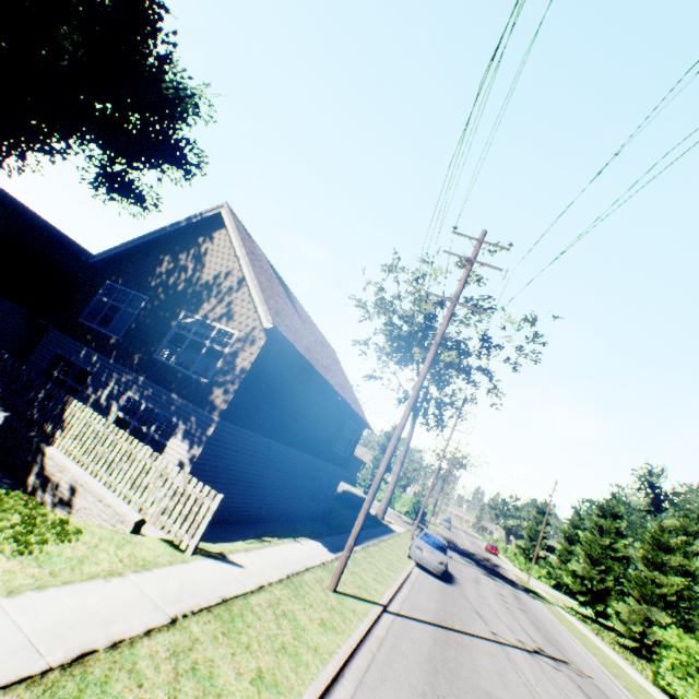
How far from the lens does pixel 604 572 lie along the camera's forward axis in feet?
112

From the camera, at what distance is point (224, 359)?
12102 millimetres

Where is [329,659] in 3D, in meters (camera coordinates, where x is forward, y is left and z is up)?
(5.92, 0.34, -5.25)

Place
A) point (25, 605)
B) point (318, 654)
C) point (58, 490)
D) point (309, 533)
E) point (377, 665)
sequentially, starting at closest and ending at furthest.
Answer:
1. point (25, 605)
2. point (318, 654)
3. point (377, 665)
4. point (58, 490)
5. point (309, 533)

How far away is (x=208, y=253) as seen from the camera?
47.9 ft

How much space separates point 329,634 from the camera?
673 cm

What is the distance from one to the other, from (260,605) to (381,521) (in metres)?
24.6

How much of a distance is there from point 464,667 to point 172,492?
27.1ft

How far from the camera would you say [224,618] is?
559 cm

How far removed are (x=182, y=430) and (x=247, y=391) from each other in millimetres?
2342

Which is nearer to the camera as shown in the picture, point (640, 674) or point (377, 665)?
point (377, 665)

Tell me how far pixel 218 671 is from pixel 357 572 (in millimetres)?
7930

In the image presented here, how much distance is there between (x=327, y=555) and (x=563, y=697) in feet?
24.9

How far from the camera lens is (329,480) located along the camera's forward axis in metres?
22.1

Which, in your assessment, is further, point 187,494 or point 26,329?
point 26,329

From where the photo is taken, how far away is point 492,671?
9.21 m

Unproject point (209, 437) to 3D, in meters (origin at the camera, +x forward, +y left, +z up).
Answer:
(11.02, 4.42, -2.77)

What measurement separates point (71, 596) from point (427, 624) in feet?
31.7

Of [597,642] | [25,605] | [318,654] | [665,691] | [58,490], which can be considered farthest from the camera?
[597,642]

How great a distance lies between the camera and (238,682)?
14.6 feet

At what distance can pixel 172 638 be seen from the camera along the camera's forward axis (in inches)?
182

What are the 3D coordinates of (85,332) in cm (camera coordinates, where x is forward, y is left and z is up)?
(1454, 1097, 70)

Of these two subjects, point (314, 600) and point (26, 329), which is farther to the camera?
point (26, 329)
